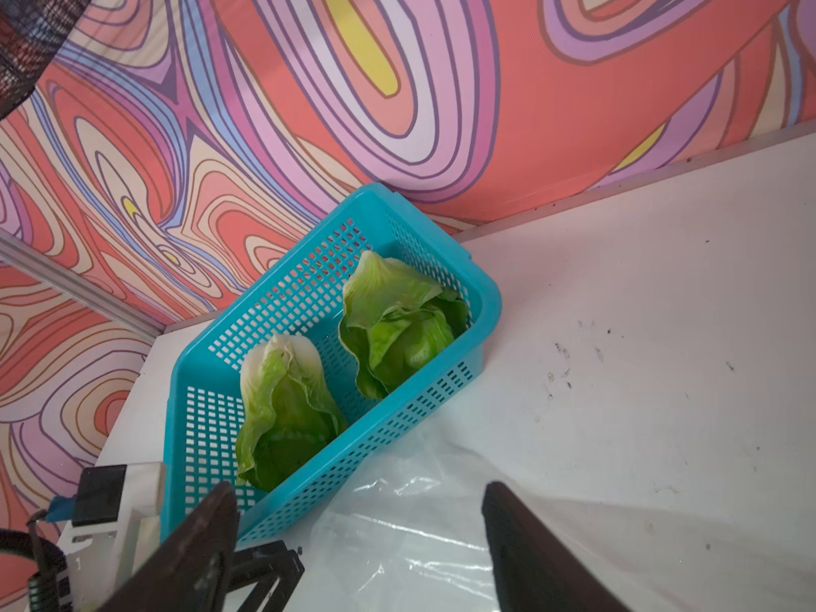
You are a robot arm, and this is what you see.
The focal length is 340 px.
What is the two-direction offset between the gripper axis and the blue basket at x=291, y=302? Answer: 3.7 inches left, 4.6 inches down
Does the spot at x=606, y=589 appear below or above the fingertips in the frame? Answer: below
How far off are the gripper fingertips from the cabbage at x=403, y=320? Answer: 7.5 inches
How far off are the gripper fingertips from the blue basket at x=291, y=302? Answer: 15.1 inches
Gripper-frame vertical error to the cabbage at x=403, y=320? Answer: 1.8 inches down
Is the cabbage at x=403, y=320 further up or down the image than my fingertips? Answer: up
